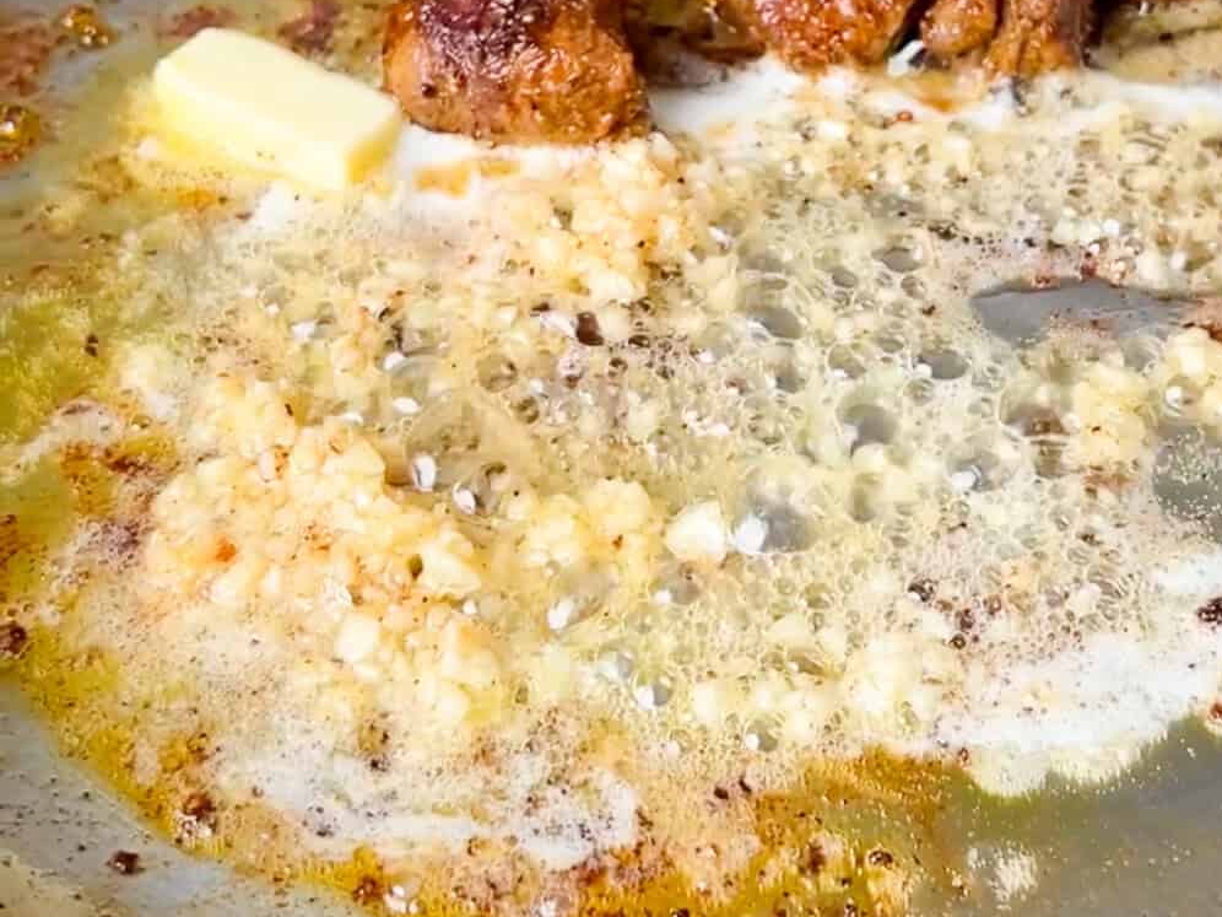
How far away does the pat of butter sit from the point where this was shot?
392 mm.
What's the biggest dimension of the pat of butter?
34 mm.
